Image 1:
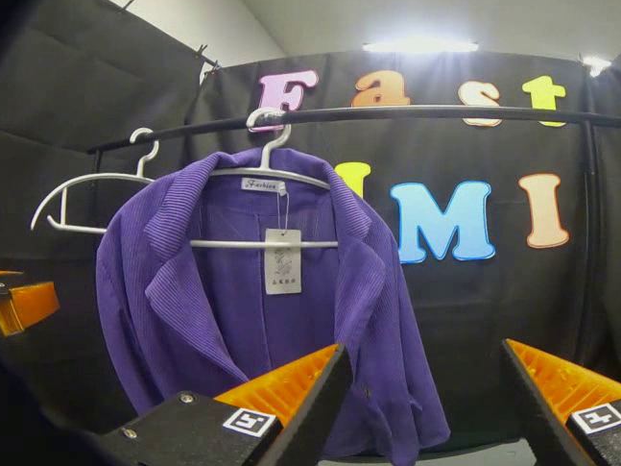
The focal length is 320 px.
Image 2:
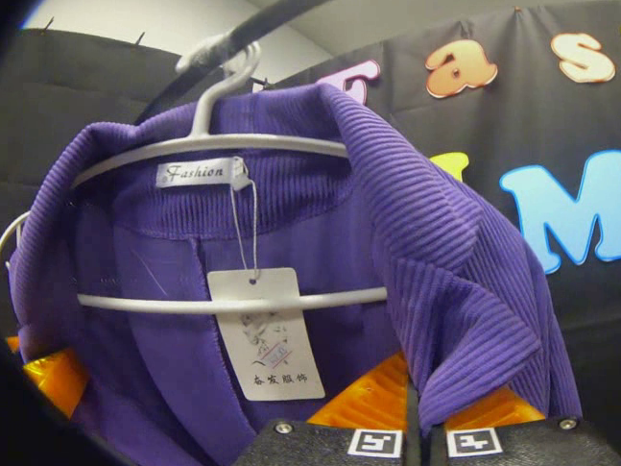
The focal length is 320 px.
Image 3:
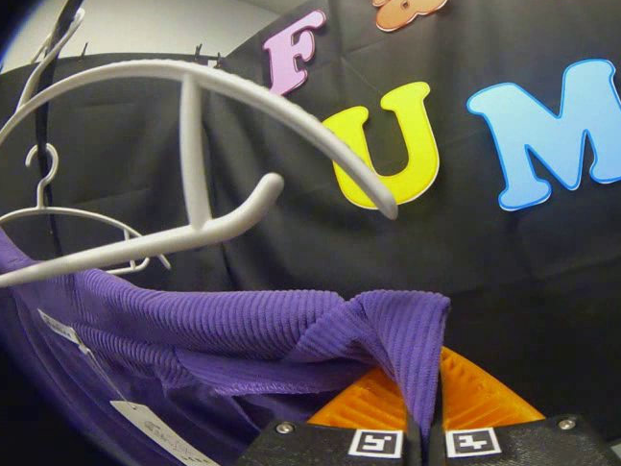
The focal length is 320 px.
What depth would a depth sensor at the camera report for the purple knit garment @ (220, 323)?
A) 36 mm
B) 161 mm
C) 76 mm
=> B) 161 mm
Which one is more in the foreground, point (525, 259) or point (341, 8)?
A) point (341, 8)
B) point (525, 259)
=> B) point (525, 259)
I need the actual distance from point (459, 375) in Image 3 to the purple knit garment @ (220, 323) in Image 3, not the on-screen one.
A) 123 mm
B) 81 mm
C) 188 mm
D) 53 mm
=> A) 123 mm
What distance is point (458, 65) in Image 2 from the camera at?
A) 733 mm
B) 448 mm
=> A) 733 mm
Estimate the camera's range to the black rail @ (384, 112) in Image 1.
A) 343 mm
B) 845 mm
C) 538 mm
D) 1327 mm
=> A) 343 mm
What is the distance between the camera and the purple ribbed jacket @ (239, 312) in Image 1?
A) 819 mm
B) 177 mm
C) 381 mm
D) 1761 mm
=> C) 381 mm
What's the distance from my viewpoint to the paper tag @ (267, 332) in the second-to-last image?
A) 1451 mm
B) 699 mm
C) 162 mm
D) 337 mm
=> C) 162 mm
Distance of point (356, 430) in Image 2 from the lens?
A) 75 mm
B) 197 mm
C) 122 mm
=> A) 75 mm
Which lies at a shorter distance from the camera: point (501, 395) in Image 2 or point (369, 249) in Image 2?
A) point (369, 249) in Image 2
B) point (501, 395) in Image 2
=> B) point (501, 395) in Image 2
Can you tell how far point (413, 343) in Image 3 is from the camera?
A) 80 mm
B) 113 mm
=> B) 113 mm
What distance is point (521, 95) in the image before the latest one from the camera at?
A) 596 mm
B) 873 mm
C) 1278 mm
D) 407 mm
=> A) 596 mm
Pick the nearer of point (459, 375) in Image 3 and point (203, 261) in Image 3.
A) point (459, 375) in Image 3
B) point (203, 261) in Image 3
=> A) point (459, 375) in Image 3
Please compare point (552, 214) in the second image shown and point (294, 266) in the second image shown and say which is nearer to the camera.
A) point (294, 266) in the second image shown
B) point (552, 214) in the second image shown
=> A) point (294, 266) in the second image shown
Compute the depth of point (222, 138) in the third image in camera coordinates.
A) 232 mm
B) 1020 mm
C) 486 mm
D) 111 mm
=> B) 1020 mm
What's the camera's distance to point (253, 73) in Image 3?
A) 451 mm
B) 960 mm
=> B) 960 mm
